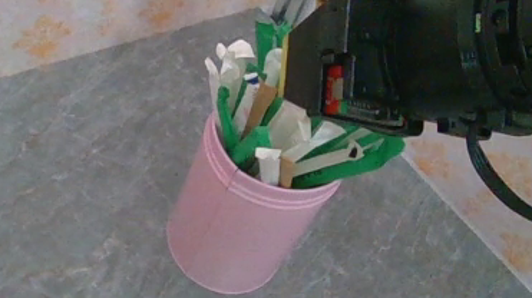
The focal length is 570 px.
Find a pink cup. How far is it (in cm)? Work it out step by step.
Pixel: (235, 225)
Endpoints: (182, 187), (293, 246)
Span in pixels = √((293 - 182)² + (246 - 187)²) = 126 px
Physical span ≈ 9.6 cm
Distance = focal length · physical span / span in pixels = 570 · 9.6 / 126 = 43.4 cm
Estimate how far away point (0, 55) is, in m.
0.544
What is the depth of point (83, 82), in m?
0.584
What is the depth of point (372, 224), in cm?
56.0
